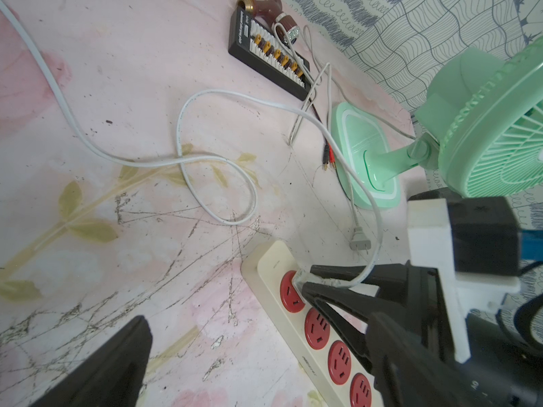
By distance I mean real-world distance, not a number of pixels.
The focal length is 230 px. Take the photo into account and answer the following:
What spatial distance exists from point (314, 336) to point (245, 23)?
370mm

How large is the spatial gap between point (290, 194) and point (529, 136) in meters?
0.256

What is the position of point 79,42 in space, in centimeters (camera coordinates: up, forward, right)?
(13.0, 18.5, -16.6)

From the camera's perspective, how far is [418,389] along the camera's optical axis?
0.073m

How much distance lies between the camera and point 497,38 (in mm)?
570

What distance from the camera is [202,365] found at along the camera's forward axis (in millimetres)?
190

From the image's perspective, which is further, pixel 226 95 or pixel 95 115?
pixel 226 95

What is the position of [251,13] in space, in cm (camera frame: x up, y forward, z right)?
(25.6, 32.0, -2.9)

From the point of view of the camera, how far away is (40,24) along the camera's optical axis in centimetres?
17.0

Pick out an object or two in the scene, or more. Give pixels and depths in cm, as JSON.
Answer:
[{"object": "strip", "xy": [267, 267], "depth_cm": 21.8}, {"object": "green fan", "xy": [502, 123], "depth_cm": 23.8}, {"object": "white plug", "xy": [303, 282], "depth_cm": 21.7}]

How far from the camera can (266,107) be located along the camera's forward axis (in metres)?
0.321

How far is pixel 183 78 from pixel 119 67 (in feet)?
0.200

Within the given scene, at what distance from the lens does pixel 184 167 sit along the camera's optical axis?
218 mm

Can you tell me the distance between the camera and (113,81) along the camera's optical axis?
0.196 meters

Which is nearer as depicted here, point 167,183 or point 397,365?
point 397,365

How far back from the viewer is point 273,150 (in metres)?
0.307

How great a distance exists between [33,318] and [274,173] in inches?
9.69

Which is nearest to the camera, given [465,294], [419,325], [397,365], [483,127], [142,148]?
[397,365]
